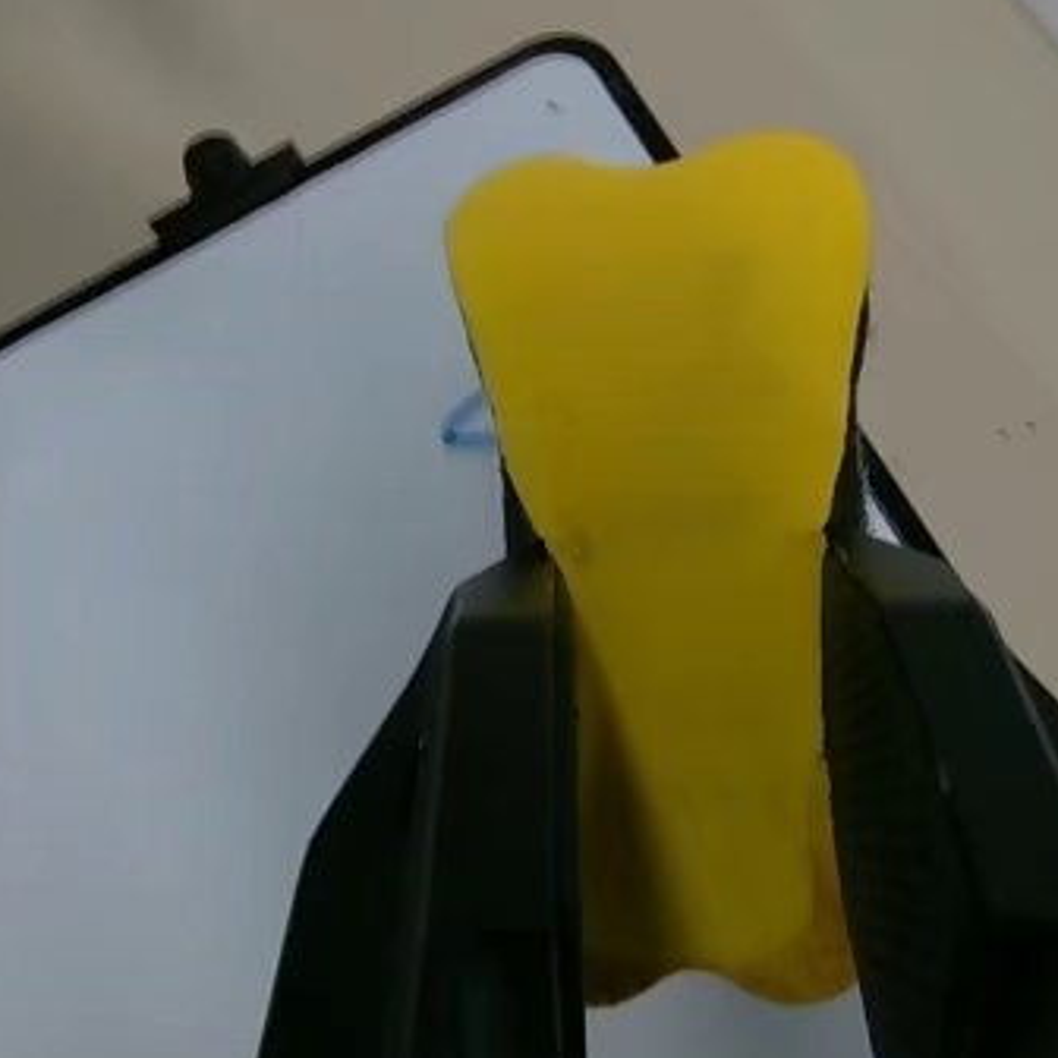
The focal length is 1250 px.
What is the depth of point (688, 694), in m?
0.091
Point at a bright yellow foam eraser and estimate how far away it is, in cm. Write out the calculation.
Location: (662, 316)
Edge pixels: (658, 168), (658, 977)
Apparent size = 977 − 168 = 809 px
Physical size ≈ 6.2 cm
Depth = focal length × physical size ÷ apparent size = 1250 × 6.2 ÷ 809 = 9.6 cm
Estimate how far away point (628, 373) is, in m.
0.096
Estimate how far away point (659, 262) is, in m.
0.098
